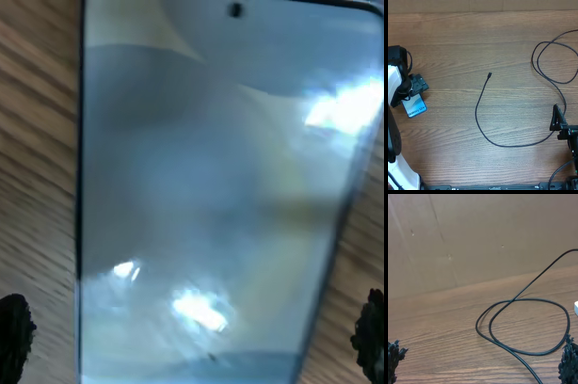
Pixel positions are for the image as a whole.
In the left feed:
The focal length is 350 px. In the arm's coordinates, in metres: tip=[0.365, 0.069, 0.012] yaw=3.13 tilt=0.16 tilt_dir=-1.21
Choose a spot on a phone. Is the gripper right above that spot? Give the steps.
Phone: at (221, 192)
Spot straight below the gripper: (199, 288)
Gap right in the image ≈ 0.006 m
Gap up in the image ≈ 0.031 m
Image right, in the arm's axes = (cos(yaw), sin(yaw)) = (cos(3.13), sin(3.13)) = (-1.000, 0.012)
Image up, in the arm's axes = (-sin(yaw), cos(yaw)) = (-0.012, -1.000)
Move = gap right × image right + gap up × image up = 0.006 × (-1.000, 0.012) + 0.031 × (-0.012, -1.000) = (-0.006, -0.031) m
Target = tip + move = (0.365, 0.069) + (-0.006, -0.031) = (0.359, 0.038) m
Distance to move = √((-0.006)² + (-0.031)²) = 0.032 m
Lined up (within 0.02 m)? 0.032 ≥ 0.02, so no
